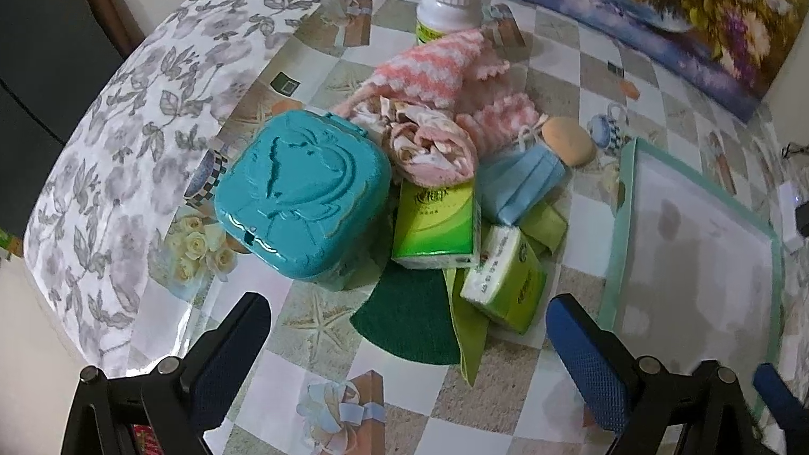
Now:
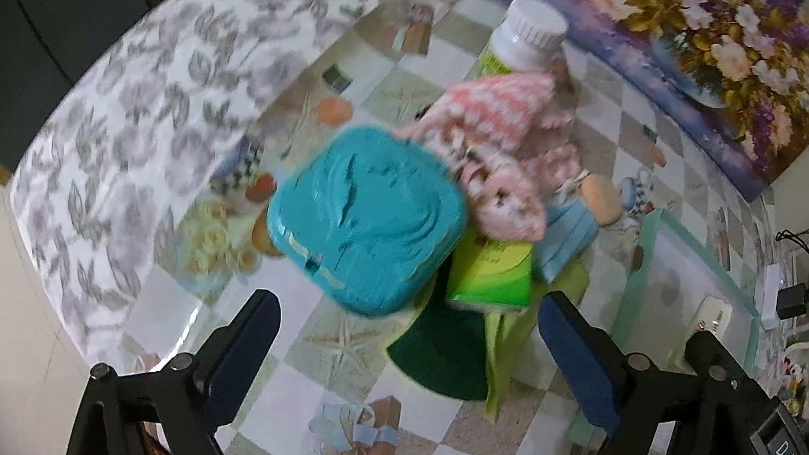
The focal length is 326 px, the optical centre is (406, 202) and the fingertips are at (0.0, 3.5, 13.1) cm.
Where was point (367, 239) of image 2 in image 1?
[291, 205]
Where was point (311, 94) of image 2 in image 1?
[263, 102]
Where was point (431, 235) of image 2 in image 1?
[349, 191]
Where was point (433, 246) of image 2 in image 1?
[353, 201]
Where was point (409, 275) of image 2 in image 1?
[332, 231]
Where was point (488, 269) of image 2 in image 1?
[428, 221]
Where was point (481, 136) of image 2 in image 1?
[411, 99]
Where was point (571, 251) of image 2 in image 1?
[533, 194]
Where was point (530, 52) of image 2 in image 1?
[453, 11]
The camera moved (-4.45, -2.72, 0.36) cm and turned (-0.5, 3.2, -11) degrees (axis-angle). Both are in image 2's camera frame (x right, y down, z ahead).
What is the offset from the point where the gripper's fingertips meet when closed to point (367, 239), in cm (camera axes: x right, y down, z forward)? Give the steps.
Match in image 1: (291, 205)
Lens distortion: small
Corrected for the turn = (291, 205) rotated by (0.5, -3.2, 11) degrees = (272, 178)
Shift in x = 272 - 367 = -95 px
Pixels from centre = 272 - 406 = -134 px
Depth = (focal length * move right - pixels from centre * move ahead) / shift = (326 * (-4.45) - (-134) * 0.36) / (-95) = (-1450.7 - (-48.24)) / (-95) = -1402.46 / (-95) = 14.8 cm
Right of the camera = (x - centre x) * depth / focal length = (367 - 406) * 14.8 / 326 = -1.8 cm
Down from the camera = (y - centre y) * depth / focal length = (239 - 202) * 14.8 / 326 = 1.7 cm
Offset = (right, down, depth) - fingertips = (-1.8, 1.7, 14.8) - (0.0, 3.5, 13.1) = (-1.8, -1.8, 1.7) cm
If I closed now, would that point be between the fingertips? no
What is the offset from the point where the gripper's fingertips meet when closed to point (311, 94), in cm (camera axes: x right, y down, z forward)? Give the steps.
Match in image 1: (263, 102)
Lens distortion: too large to triangulate
Estimated depth ~ 25.5 cm
Right of the camera ~ -8.0 cm
Down from the camera ~ -9.1 cm
Offset = (right, down, depth) - fingertips = (-8.0, -9.1, 25.5) - (0.0, 3.5, 13.1) = (-8.0, -12.6, 12.4) cm
If I closed now, would that point be between the fingertips? no
